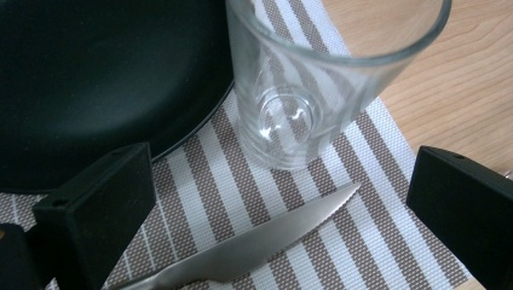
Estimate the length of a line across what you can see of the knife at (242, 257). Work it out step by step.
True size: about 2.1 cm
Edges: (234, 236), (249, 272)
Apparent size = sqrt((249 - 234)^2 + (272 - 236)^2) = 39 px
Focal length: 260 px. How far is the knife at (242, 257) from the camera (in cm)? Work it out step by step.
Distance = focal length * true size / apparent size = 260 * 2.1 / 39 = 14.0 cm
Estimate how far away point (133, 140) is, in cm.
15.3
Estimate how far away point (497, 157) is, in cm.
17.7
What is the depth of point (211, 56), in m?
0.177
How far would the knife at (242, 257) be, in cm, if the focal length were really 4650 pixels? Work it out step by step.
Distance = focal length * true size / apparent size = 4650 * 2.1 / 39 = 250.4 cm
